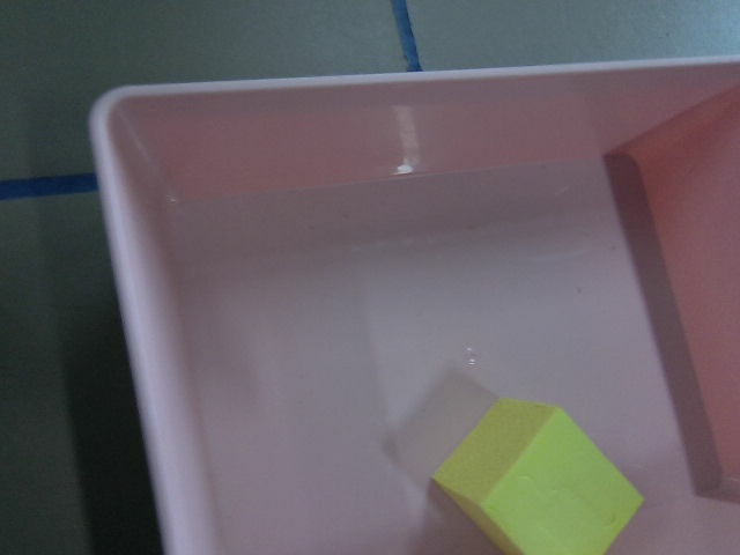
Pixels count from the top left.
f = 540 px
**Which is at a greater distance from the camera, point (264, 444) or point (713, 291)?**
point (713, 291)

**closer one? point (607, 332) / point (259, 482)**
point (259, 482)

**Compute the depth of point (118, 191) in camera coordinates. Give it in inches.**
7.3

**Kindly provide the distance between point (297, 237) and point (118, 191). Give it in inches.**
4.9

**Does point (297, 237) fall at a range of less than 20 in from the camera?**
Yes

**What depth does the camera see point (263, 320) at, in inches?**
11.4

